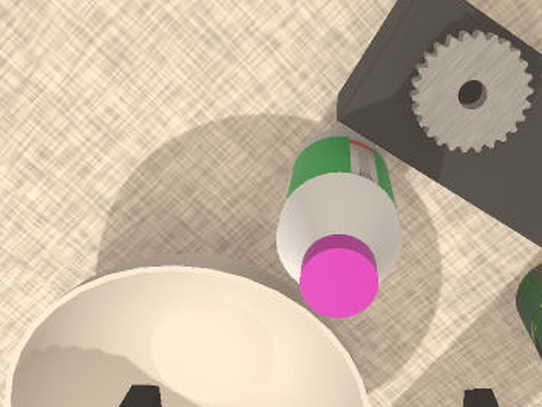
Prompt: Is the spot at column 91, row 198 more remote from the camera than the box near column 519, row 167?
Response: Yes

Prompt: For the log: distance between the spot at column 402, row 293 and the bowl near column 223, row 398?
Response: Taking depth into account, the spot at column 402, row 293 and the bowl near column 223, row 398 are 5.4 inches apart.

Prompt: Distance of the spot at column 240, row 276 from the lens?
Response: The spot at column 240, row 276 lies at roughly 11.9 inches from the camera.

Prompt: Depth-wise, which is further back, the bottle near column 338, row 222 or the bowl near column 223, row 398?
Response: For the bottle near column 338, row 222 versus the bowl near column 223, row 398, the deeper object is the bowl.

Prompt: When you look at this photo, can you tell me which of the two, the spot at column 82, row 145 or the spot at column 323, row 293, is positioned farther away from the camera that took it?
Response: Between the spot at column 323, row 293 and the spot at column 82, row 145, the one that lies farther from the camera is the spot at column 82, row 145.

Prompt: Which is the more faraway one, the spot at column 87, row 178 or the gear near column 462, row 68?
Response: Of the spot at column 87, row 178 and the gear near column 462, row 68, the camera is farther from the spot at column 87, row 178.

Prompt: Looking at this photo, would you say the spot at column 402, row 293 is nearer to the camera than the spot at column 98, row 276?
Response: No

Prompt: Please give distance of the bottle near column 338, row 222 from the spot at column 323, row 293.
Response: The actual distance between the bottle near column 338, row 222 and the spot at column 323, row 293 is close to 1.2 inches.

